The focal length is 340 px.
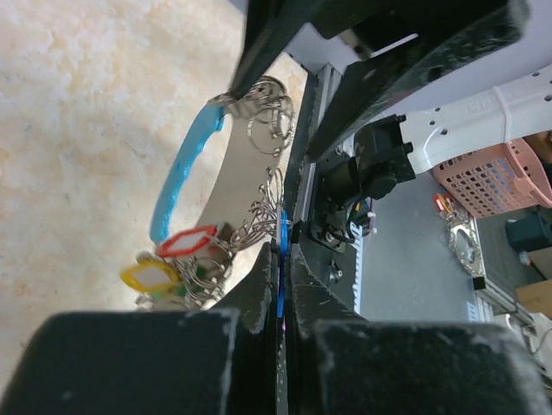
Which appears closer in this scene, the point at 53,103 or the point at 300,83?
the point at 53,103

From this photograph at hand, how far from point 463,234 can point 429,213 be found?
14.6 cm

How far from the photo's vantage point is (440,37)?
16.7cm

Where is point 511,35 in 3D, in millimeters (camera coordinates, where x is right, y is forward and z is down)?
(111, 157, -81)

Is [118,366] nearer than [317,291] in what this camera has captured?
Yes

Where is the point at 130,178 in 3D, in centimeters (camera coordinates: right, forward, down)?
(-14.6, 34.2, -2.9)

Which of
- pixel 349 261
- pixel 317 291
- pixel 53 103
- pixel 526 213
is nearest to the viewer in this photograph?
pixel 317 291

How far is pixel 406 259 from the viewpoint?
2.025 feet

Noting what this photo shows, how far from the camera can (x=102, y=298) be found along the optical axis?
0.287m

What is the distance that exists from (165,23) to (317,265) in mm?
382

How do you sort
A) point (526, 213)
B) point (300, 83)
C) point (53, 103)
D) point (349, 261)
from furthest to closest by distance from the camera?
point (526, 213), point (300, 83), point (349, 261), point (53, 103)

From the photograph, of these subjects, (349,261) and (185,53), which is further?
(349,261)

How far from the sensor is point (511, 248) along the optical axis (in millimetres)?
3439

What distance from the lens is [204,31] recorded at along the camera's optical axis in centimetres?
49.4

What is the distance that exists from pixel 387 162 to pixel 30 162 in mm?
374

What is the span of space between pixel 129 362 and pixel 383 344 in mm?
24

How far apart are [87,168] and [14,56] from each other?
0.396 ft

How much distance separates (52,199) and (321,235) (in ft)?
1.054

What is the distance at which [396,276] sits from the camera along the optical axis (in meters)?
0.578

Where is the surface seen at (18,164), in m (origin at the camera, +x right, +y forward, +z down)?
(-0.214, 0.283, -0.036)

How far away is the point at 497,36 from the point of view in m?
0.159

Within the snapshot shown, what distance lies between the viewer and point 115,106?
0.360 m

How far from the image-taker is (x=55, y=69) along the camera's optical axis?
1.093 ft
